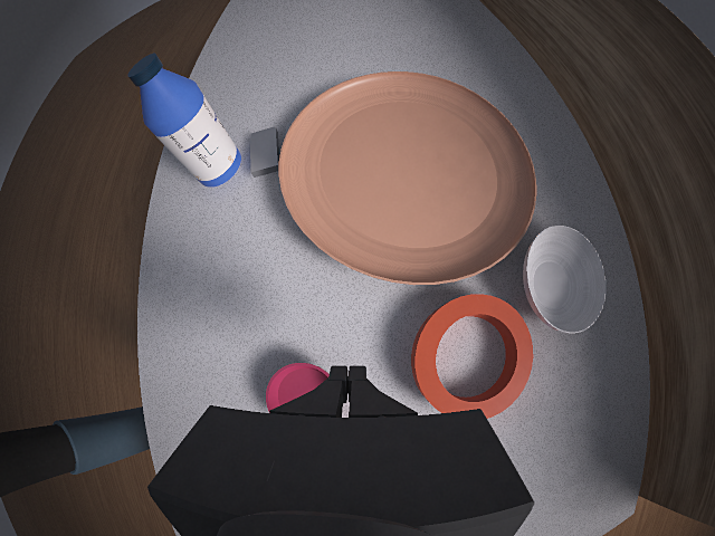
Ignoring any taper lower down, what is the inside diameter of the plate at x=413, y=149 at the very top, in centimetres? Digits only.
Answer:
27.3
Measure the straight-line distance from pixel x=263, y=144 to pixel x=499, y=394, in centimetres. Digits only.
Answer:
35.5
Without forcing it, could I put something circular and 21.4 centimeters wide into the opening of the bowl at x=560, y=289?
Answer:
No.
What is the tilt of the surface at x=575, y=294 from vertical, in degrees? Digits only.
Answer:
57
